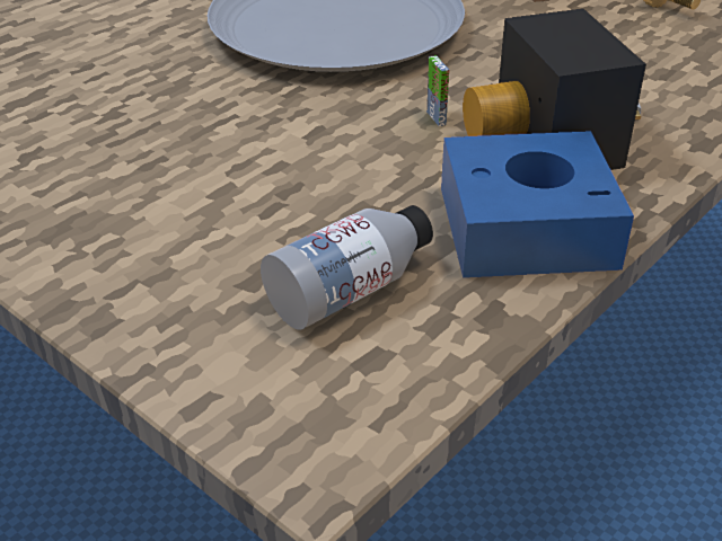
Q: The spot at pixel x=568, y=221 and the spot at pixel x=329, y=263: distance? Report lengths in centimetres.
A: 16.6 cm.
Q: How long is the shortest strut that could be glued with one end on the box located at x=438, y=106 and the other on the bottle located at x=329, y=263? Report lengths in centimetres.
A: 17.3 cm.
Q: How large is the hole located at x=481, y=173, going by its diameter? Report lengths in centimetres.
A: 1.4 cm.
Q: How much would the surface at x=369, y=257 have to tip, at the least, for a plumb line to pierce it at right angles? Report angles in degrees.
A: 55 degrees.
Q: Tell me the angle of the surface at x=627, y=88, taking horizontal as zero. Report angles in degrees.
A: 90 degrees.
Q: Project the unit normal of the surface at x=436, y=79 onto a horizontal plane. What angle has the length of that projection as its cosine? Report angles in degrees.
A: 0 degrees.
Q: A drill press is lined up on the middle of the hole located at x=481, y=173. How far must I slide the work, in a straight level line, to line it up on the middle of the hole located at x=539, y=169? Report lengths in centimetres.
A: 4.3 cm.
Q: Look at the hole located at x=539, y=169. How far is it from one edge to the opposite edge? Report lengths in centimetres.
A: 5.0 cm.
